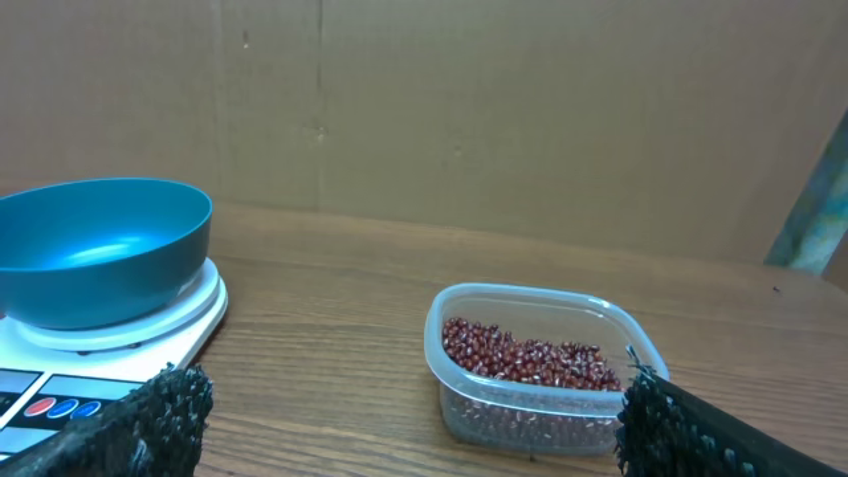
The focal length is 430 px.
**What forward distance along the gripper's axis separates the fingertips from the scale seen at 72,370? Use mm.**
~156 millimeters.

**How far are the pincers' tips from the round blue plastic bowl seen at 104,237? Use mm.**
~430 millimeters.

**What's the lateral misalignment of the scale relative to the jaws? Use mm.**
242 millimeters to the left.

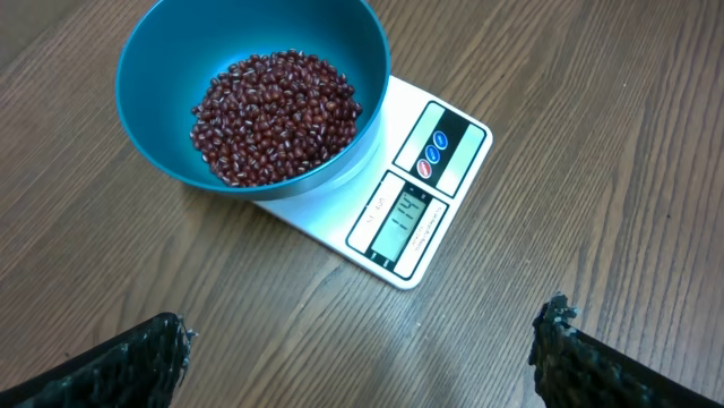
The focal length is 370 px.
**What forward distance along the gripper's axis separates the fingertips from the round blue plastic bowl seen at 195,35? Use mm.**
~221 millimeters.

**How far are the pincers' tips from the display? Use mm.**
~191 millimeters.

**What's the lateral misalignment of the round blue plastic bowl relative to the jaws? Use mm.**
123 millimeters to the left.

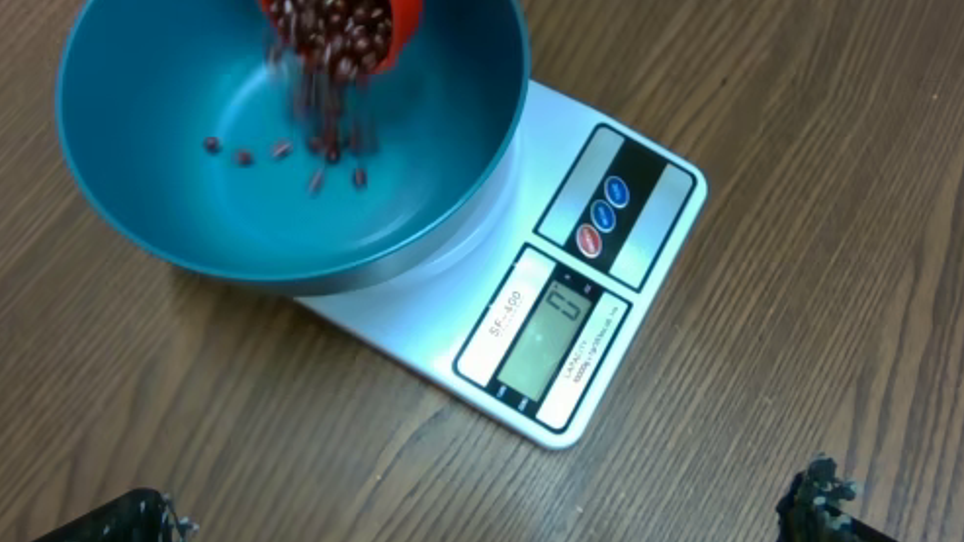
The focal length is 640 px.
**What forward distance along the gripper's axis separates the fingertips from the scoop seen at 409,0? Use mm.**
~185 millimeters.

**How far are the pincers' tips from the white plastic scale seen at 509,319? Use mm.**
~184 millimeters.

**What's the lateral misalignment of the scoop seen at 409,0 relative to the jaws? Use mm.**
26 millimeters to the left.

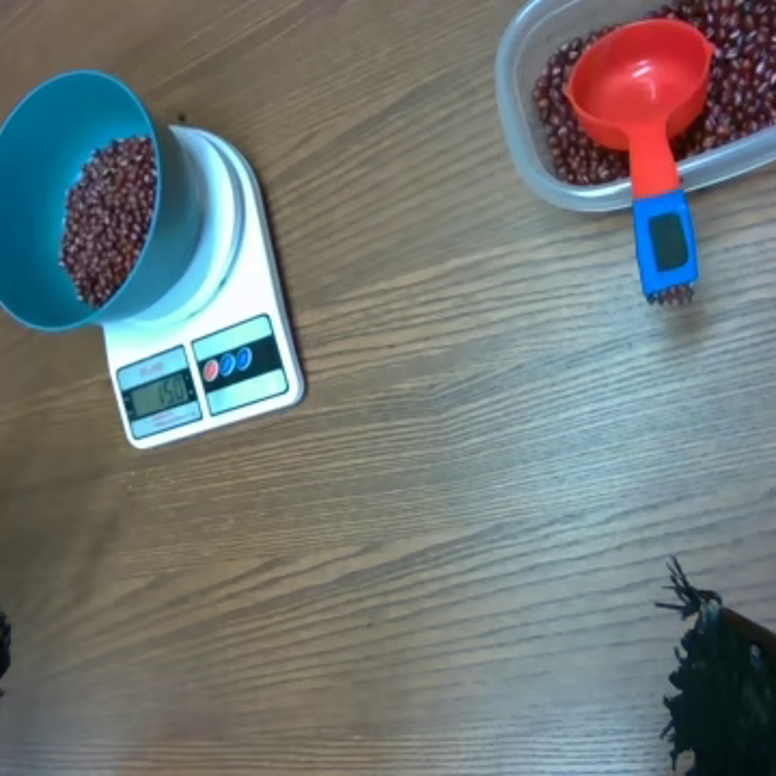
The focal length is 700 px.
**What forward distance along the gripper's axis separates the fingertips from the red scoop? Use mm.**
~315 millimeters.

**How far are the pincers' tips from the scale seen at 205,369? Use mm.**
~411 millimeters.

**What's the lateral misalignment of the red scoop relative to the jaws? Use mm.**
144 millimeters to the right.

